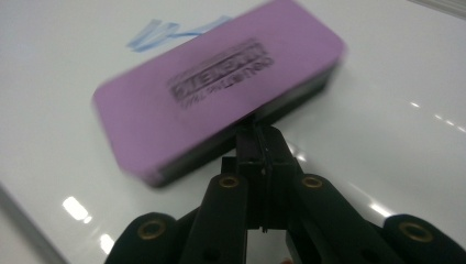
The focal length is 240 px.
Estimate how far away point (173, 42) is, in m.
0.152
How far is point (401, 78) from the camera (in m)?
0.130
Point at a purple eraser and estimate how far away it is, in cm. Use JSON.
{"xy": [246, 69], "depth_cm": 10.5}
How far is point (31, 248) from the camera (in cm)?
10.7
